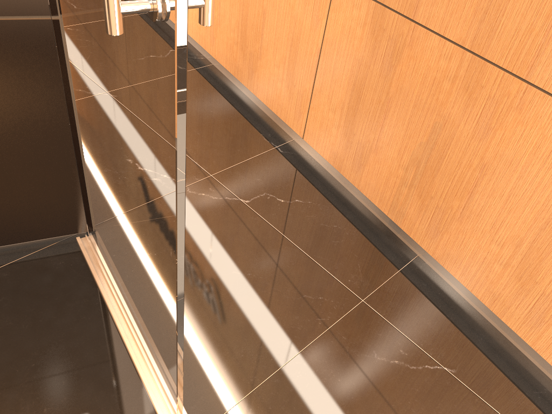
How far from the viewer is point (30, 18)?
4.53 feet

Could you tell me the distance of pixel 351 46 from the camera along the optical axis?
2.11 metres

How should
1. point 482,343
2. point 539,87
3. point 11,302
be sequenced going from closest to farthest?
1. point 539,87
2. point 11,302
3. point 482,343

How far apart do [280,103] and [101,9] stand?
1801 millimetres

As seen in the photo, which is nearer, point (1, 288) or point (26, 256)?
point (1, 288)

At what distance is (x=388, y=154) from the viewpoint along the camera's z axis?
210 centimetres

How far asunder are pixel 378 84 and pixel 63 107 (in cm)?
124

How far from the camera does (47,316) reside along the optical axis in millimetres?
1711

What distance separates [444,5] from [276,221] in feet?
3.71

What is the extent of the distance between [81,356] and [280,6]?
1.88m

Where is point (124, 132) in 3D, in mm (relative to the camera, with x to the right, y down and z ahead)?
(-337, -165, 1064)

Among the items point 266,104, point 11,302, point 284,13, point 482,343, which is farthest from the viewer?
point 266,104

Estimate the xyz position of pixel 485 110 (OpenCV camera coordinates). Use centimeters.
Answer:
(73, -33, 165)

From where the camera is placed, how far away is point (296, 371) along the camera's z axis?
168 cm

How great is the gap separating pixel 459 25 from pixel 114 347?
163cm

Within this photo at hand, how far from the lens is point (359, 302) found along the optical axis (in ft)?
6.40

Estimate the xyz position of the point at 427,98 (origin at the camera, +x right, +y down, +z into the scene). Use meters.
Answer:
(0.58, -0.42, 1.85)

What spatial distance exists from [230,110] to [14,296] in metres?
1.66

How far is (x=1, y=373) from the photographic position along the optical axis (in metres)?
1.54

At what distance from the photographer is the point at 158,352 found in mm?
1438

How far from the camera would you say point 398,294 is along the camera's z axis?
2.01 metres

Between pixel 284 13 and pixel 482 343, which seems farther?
pixel 284 13

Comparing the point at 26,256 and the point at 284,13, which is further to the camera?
the point at 284,13
